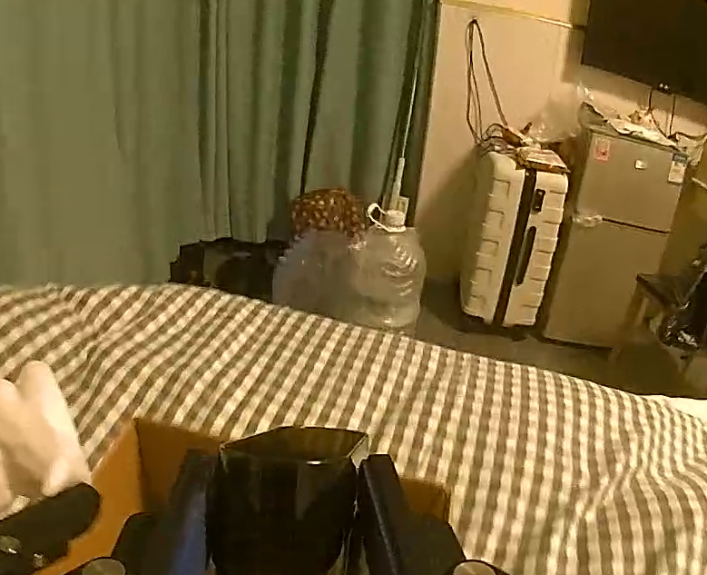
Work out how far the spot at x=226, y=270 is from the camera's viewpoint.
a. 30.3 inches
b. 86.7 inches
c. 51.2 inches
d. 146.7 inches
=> b
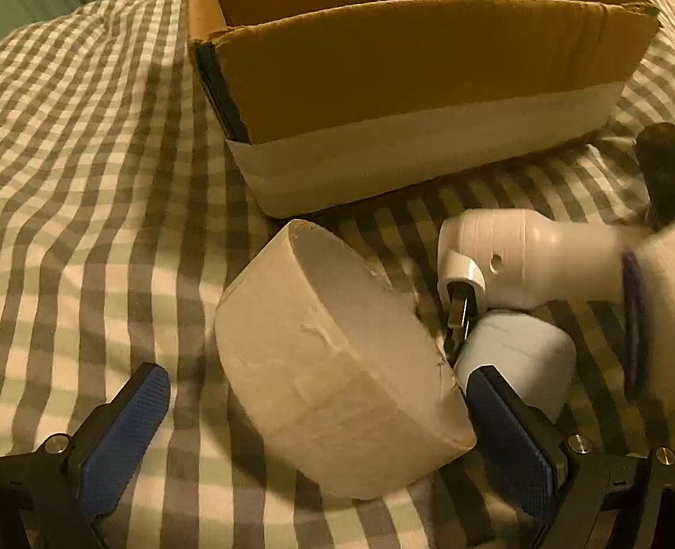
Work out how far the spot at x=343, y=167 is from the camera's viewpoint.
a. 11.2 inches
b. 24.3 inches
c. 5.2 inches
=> c
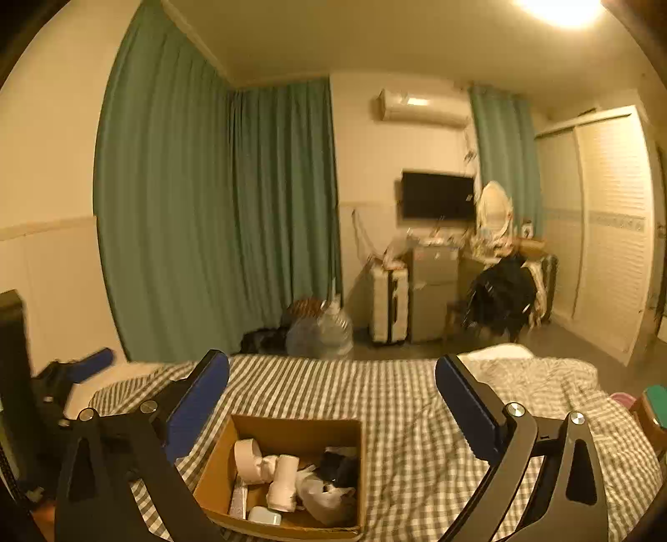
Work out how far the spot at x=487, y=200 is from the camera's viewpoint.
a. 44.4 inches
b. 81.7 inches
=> b
